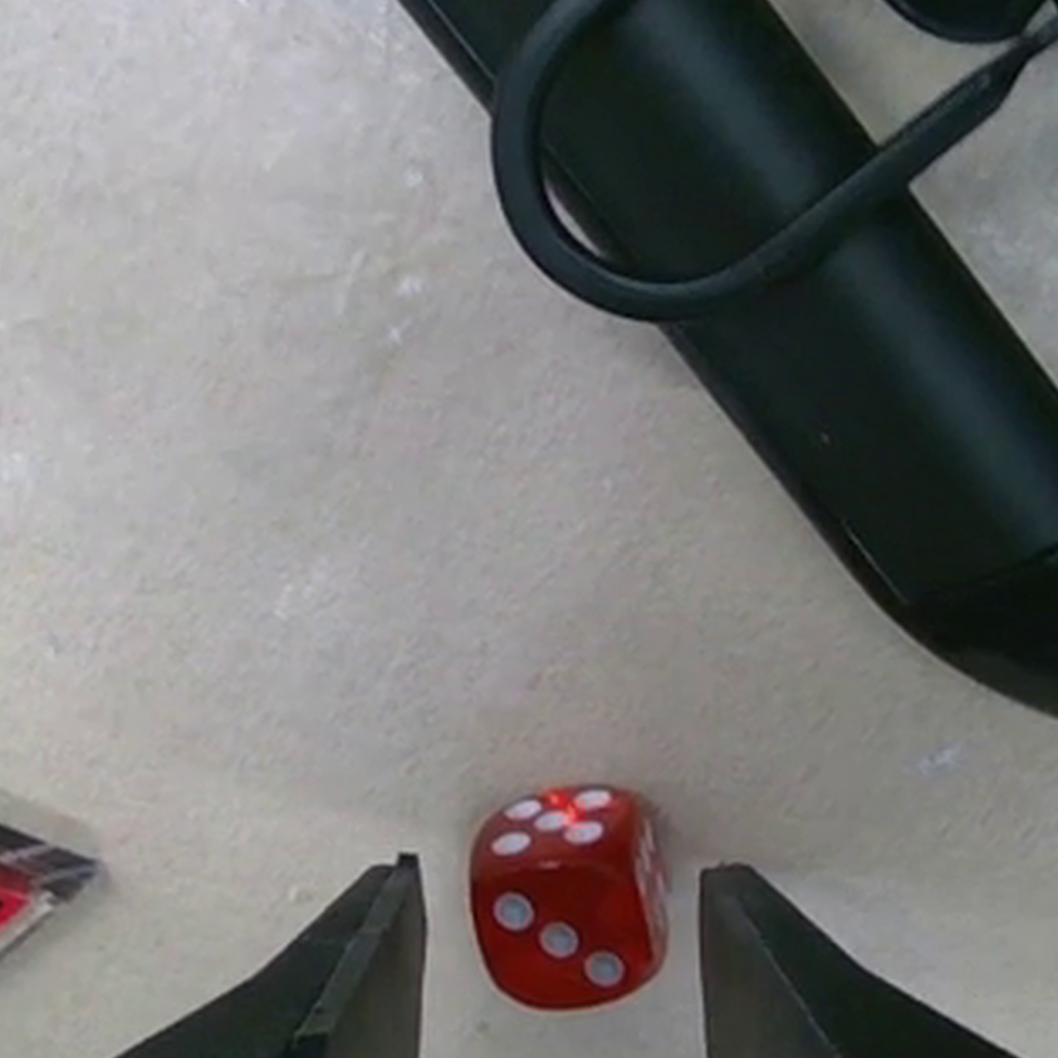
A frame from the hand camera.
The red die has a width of 19mm.
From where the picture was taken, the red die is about 147mm away.
